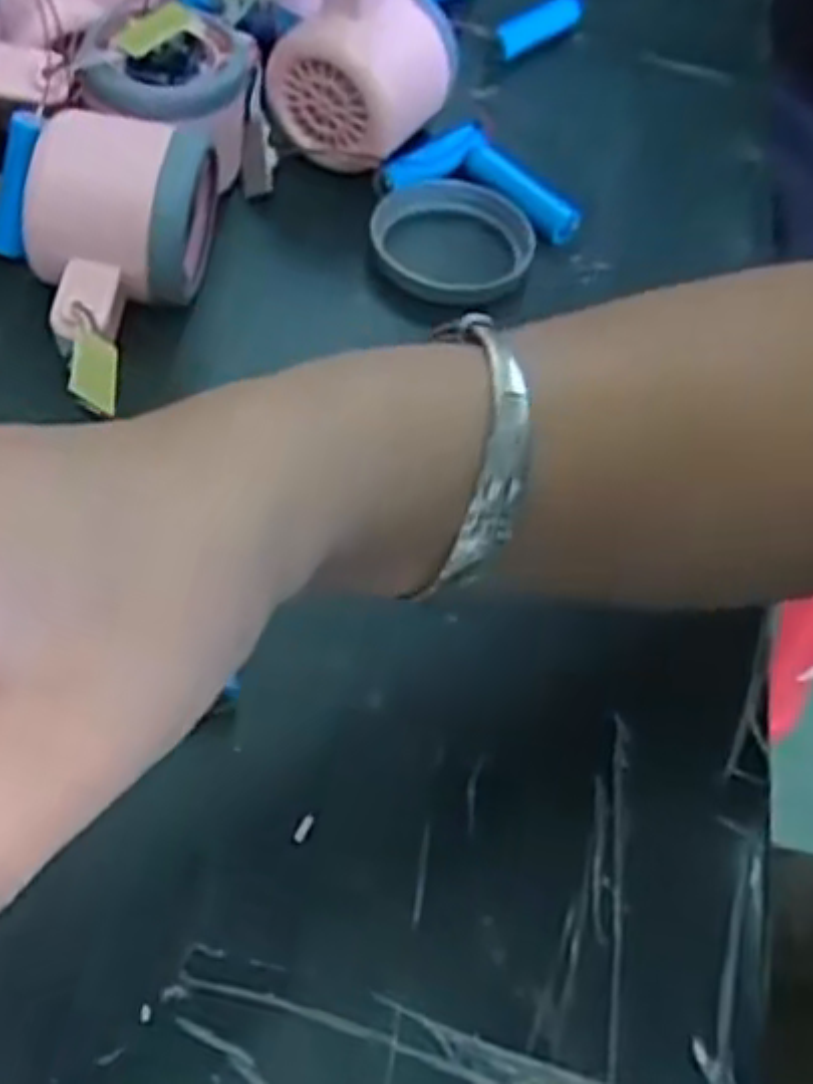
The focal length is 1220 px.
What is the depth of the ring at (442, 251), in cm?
44.6
